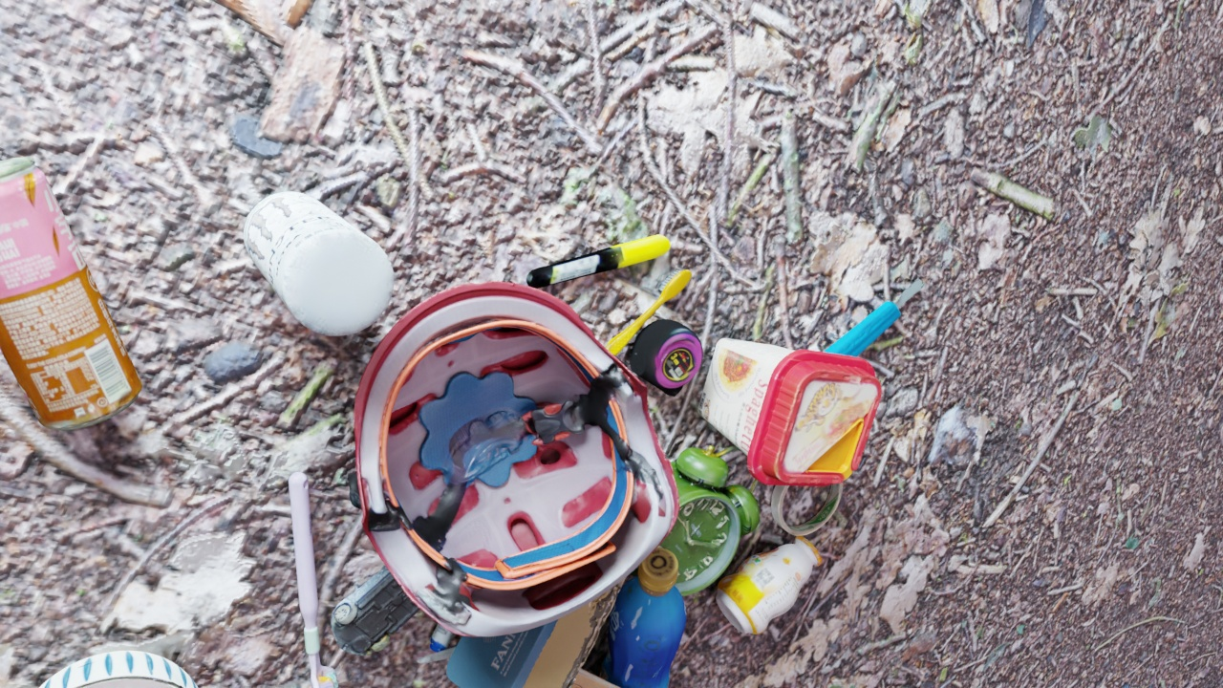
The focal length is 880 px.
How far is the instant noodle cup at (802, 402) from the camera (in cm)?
75.9
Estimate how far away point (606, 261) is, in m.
0.684
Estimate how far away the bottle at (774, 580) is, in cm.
86.9
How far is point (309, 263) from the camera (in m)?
0.487
